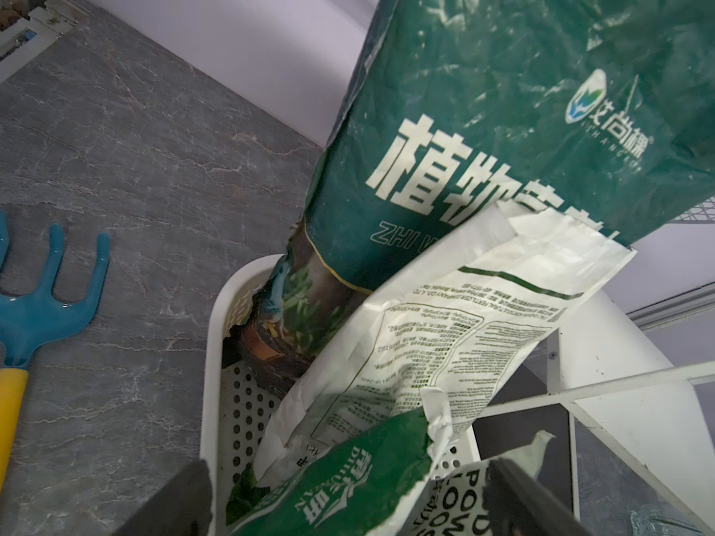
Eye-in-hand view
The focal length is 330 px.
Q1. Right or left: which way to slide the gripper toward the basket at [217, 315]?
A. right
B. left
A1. B. left

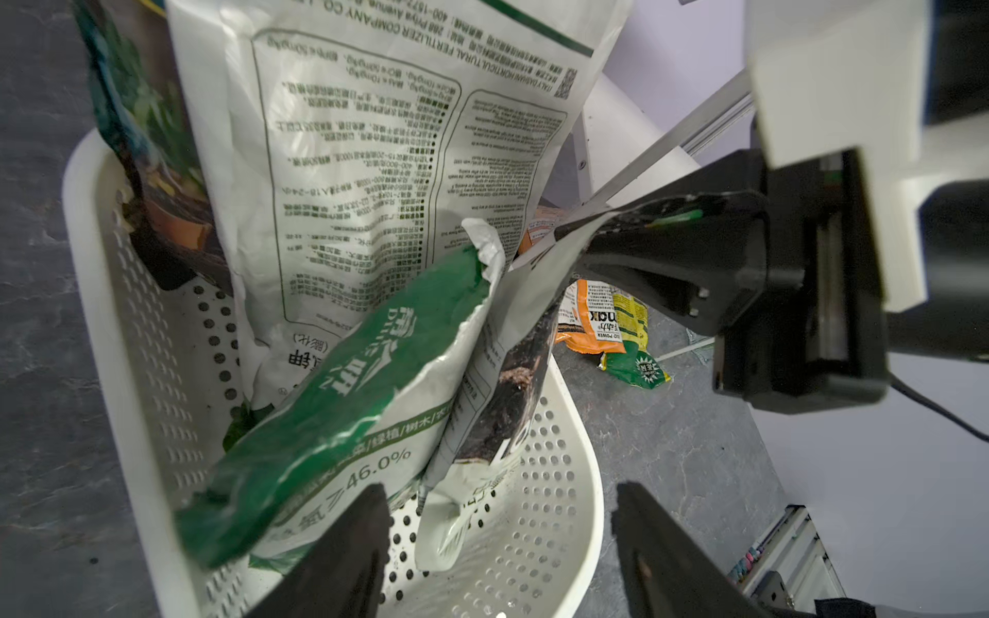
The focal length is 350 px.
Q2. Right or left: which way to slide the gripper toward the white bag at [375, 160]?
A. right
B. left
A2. B. left

